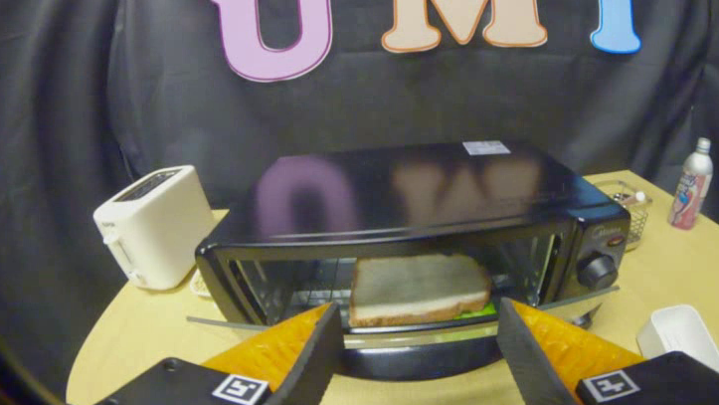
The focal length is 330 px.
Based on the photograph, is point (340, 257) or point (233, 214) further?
point (233, 214)

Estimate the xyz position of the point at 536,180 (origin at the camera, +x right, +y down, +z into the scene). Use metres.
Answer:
(0.149, -0.020, 0.246)

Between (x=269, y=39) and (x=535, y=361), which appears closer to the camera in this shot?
(x=535, y=361)

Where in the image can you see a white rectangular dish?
[684, 336]

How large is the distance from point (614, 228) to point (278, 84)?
0.609 metres

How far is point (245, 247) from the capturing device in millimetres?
205

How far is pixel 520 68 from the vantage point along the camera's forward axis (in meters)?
0.540

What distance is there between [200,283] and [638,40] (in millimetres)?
1041

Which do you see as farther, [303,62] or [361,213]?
[303,62]

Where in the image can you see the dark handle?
(421,362)

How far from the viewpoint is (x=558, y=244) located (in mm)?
198

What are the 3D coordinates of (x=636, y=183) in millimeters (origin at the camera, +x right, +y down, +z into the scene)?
(646, -39, 563)

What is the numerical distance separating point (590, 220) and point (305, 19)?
592 mm

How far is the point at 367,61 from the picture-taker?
0.556 m

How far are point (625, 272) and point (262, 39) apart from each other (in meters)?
0.772

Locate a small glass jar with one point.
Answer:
(635, 202)

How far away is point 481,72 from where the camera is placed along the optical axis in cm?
55.3

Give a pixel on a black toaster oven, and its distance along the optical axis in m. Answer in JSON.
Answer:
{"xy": [421, 202], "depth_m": 0.234}

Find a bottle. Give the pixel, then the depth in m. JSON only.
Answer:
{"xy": [691, 185], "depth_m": 0.340}

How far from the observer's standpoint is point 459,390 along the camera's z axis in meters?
0.245

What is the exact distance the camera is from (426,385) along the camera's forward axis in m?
0.259

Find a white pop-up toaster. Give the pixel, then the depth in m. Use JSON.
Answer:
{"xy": [154, 227], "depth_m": 0.403}

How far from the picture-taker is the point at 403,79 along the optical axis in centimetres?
57.1
